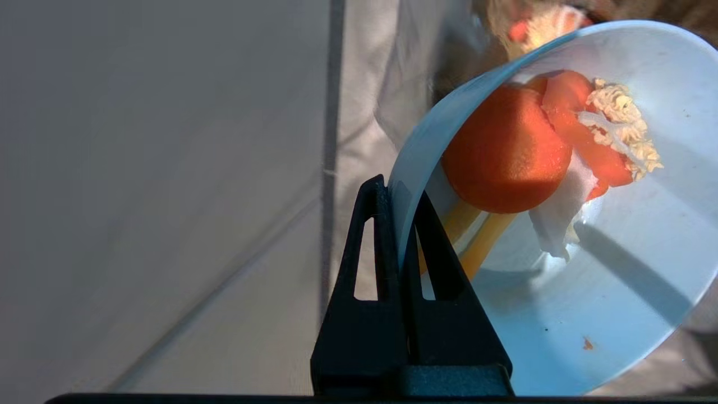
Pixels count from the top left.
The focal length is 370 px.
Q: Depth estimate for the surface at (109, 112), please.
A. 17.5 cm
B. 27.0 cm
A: A. 17.5 cm
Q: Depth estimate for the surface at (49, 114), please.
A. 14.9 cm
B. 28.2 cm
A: A. 14.9 cm
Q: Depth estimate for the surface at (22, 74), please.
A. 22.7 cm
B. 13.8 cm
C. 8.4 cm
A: B. 13.8 cm
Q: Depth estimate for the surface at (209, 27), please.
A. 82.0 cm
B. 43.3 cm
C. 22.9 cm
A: C. 22.9 cm
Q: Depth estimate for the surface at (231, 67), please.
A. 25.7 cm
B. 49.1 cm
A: A. 25.7 cm
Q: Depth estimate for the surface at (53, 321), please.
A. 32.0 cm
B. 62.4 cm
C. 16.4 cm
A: C. 16.4 cm
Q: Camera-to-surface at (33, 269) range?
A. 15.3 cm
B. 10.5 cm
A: A. 15.3 cm
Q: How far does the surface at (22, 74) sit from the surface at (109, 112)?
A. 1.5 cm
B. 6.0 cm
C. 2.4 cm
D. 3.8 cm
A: D. 3.8 cm
